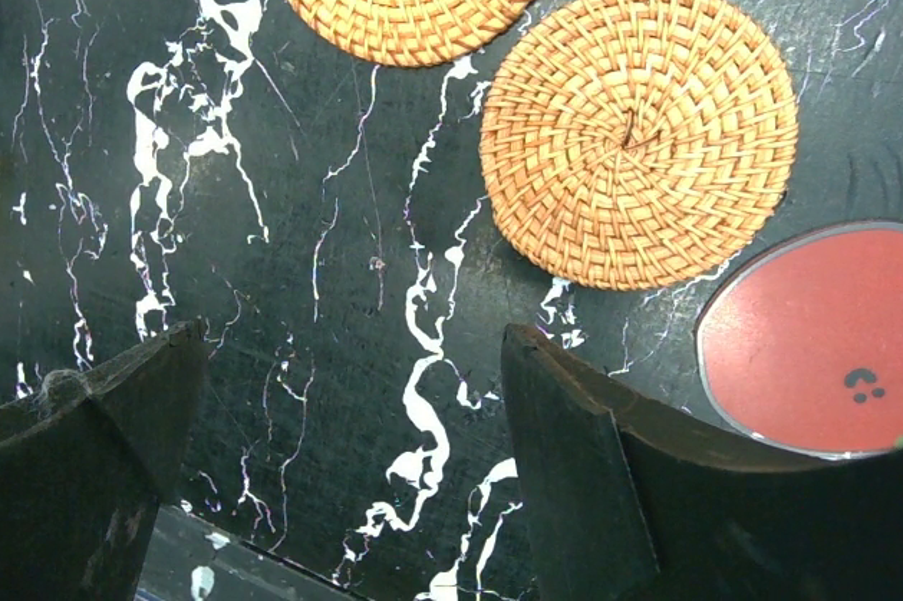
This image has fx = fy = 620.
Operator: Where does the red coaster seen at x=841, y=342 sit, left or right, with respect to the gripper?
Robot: Right.
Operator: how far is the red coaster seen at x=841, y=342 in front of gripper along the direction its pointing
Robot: 2.5 cm.
